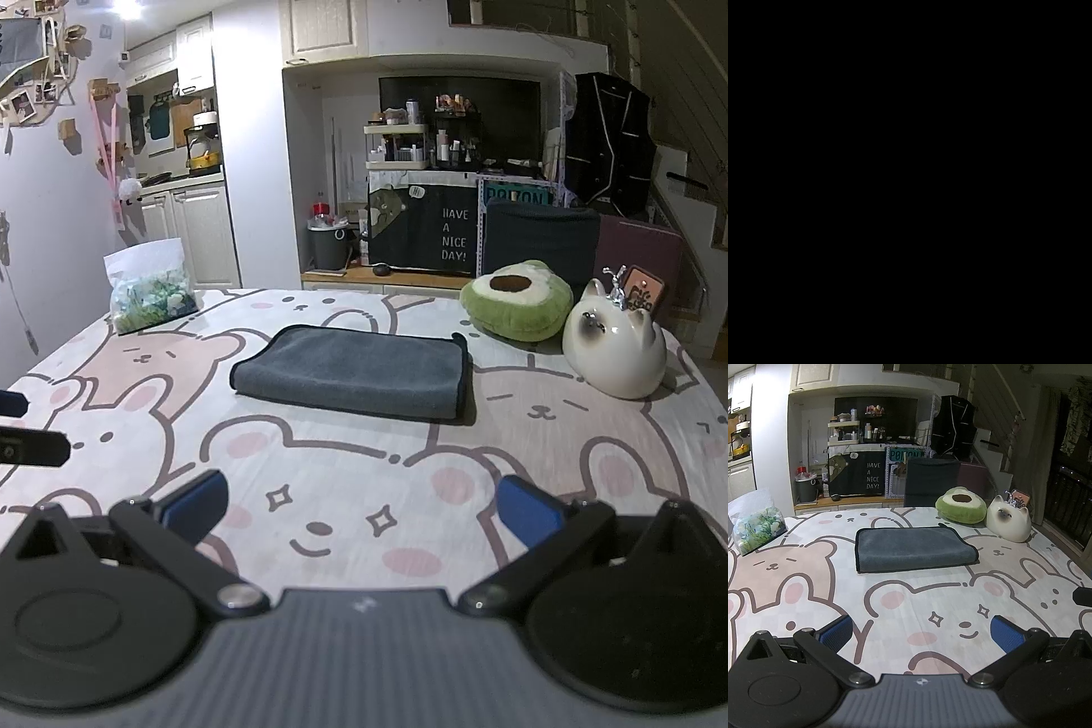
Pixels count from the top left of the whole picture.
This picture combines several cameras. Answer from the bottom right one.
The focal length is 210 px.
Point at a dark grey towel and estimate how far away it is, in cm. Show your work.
Pixel: (912, 548)
Edge pixels: (854, 552), (969, 543)
Apparent size = sqrt((969 - 854)**2 + (552 - 543)**2) = 115 px
Real size ~ 29.8 cm
Distance from the camera = focal length * real size / apparent size = 210 * 29.8 / 115 = 54.4 cm
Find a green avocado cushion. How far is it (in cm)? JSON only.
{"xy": [961, 505], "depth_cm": 65.1}
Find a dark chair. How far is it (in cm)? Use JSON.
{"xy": [930, 481], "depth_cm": 131.8}
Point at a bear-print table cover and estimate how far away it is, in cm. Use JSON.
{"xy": [894, 605], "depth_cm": 39.3}
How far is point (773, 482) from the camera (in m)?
1.625
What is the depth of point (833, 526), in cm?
60.8
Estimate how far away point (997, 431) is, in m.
1.929
